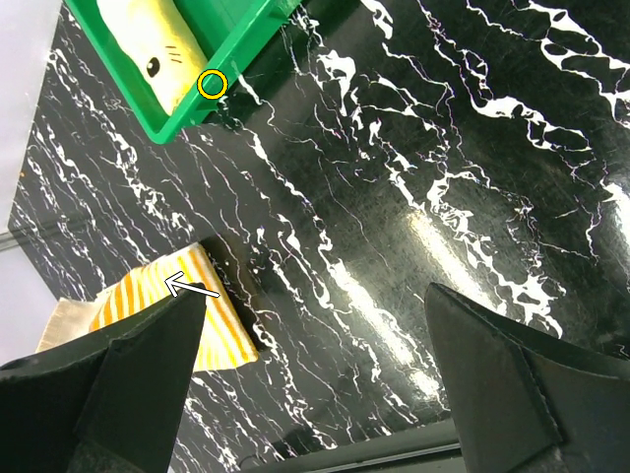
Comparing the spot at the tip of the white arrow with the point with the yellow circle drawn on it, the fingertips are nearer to the point with the yellow circle drawn on it.
